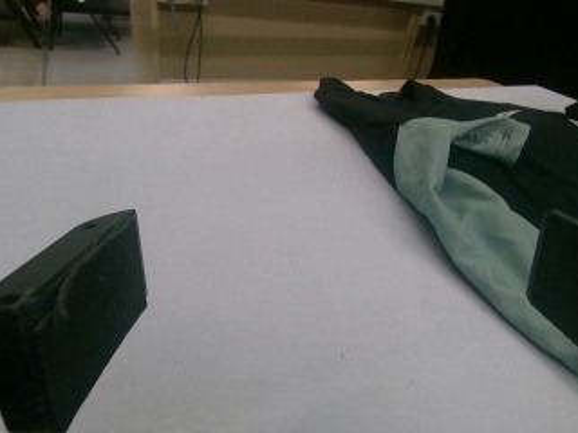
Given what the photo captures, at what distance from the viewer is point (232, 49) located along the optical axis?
1574 millimetres

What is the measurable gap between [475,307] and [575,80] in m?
1.21

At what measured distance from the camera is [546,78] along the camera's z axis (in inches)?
46.11

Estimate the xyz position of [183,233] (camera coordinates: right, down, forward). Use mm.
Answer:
(-60, 10, 224)

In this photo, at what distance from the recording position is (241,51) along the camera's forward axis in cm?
159.7

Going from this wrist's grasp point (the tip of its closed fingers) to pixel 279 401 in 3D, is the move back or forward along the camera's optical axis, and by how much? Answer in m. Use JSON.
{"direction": "forward", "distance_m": 0.038}

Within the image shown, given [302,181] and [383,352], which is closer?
[383,352]

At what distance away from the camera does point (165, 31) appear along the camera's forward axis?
56.47 inches

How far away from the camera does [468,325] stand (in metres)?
0.20

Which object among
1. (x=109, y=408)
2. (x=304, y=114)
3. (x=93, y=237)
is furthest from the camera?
(x=304, y=114)

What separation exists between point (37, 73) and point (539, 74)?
2.64 meters

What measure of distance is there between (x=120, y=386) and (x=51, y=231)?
106 mm

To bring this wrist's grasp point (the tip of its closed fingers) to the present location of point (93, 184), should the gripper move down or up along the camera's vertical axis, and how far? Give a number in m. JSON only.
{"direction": "up", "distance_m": 0.028}

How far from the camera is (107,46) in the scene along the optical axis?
3.04 meters

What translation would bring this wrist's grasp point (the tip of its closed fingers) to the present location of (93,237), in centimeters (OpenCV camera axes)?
(-4.8, -0.4, -3.9)

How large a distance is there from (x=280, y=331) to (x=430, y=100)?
0.40m

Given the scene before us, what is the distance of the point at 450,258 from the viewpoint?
237 millimetres

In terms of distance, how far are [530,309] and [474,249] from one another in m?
0.04

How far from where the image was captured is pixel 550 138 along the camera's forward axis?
0.36m

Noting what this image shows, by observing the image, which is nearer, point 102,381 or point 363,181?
point 102,381

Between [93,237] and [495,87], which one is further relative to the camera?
[495,87]

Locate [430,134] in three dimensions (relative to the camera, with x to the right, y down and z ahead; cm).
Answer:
(10.3, -6.0, 28.2)

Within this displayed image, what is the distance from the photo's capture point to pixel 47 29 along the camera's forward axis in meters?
2.98

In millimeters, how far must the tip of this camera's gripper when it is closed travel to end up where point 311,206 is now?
152

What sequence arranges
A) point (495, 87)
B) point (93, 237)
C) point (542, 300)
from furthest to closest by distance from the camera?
point (495, 87) > point (542, 300) > point (93, 237)

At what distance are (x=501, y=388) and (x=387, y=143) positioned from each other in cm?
20.3

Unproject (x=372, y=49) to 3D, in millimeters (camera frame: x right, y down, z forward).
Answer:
(399, -793, 1849)
